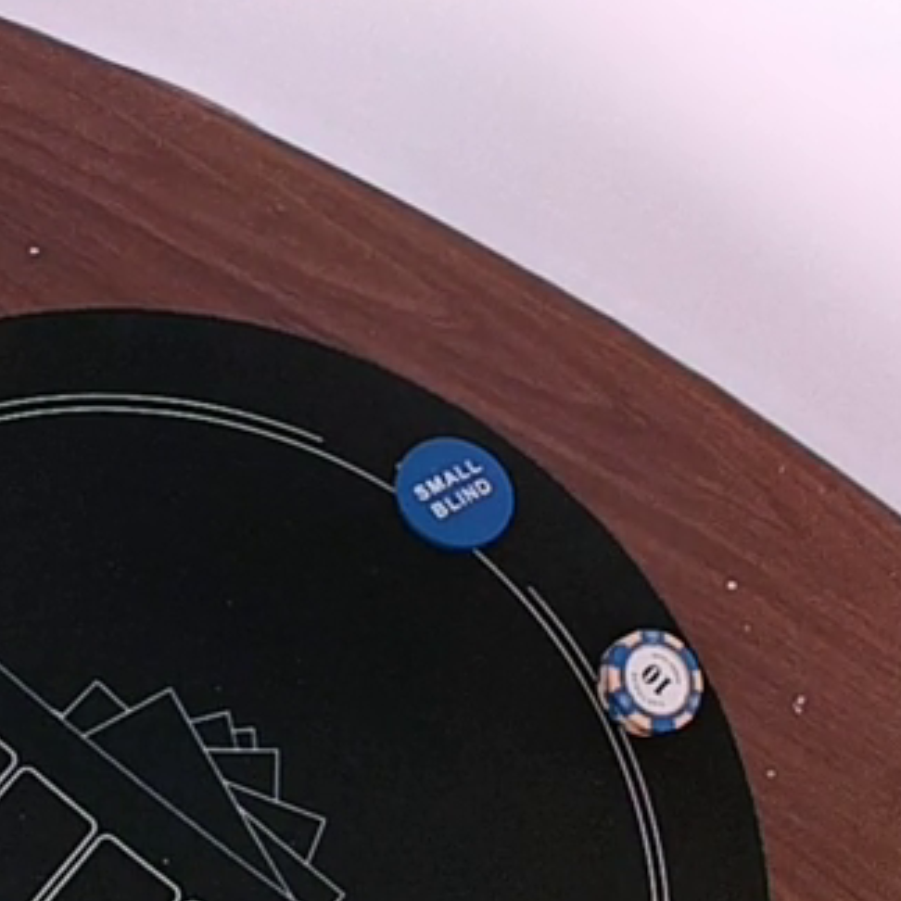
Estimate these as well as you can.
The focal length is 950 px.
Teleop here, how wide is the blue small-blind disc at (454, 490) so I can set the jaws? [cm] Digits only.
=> 4.8
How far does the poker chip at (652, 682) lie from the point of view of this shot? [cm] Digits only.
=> 33.4
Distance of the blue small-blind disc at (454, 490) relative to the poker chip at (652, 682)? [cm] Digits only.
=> 10.7
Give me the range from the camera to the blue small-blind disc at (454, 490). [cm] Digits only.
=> 36.9
